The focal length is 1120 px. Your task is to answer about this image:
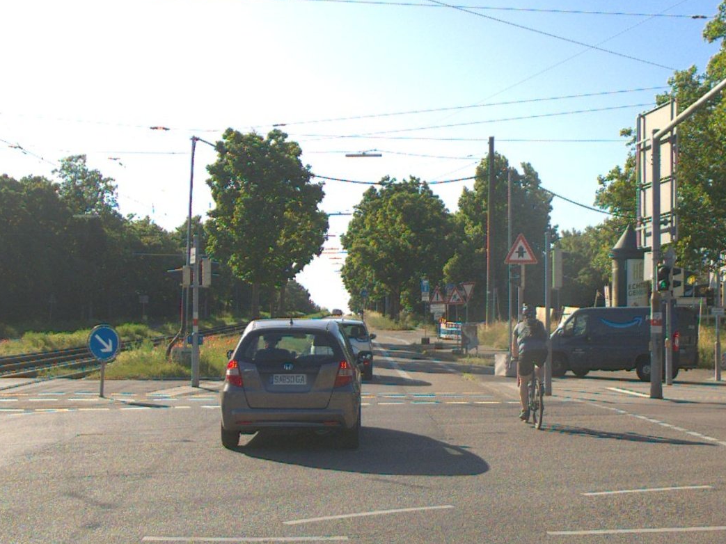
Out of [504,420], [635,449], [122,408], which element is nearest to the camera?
[635,449]

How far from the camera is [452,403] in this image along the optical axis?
2044cm

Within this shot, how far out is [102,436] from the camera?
14.0 meters

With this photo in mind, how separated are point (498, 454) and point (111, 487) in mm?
4538

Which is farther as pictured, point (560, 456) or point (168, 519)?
point (560, 456)

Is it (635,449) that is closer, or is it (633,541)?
(633,541)

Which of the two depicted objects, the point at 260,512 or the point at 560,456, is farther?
the point at 560,456

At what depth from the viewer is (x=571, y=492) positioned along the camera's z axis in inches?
375

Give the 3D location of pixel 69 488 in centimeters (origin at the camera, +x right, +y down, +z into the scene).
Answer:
(-256, 180, 976)

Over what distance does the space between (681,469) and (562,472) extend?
1250 mm

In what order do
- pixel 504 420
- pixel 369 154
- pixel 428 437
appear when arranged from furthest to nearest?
pixel 369 154, pixel 504 420, pixel 428 437

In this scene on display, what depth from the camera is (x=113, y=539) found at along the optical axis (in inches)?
298

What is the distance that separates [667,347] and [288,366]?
20560mm

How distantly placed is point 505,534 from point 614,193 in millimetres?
62470

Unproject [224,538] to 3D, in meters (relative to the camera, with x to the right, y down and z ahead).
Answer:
(-0.95, 1.74, 7.66)

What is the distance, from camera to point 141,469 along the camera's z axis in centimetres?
1113

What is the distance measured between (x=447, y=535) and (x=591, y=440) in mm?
6736

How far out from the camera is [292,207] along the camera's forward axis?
47301 millimetres

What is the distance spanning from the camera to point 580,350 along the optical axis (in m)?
35.6

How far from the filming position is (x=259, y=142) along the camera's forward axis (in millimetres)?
48402

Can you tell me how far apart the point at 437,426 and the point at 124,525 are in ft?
25.6

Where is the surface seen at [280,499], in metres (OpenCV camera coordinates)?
(-0.67, 1.77, 9.15)

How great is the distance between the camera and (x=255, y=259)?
49.8 meters
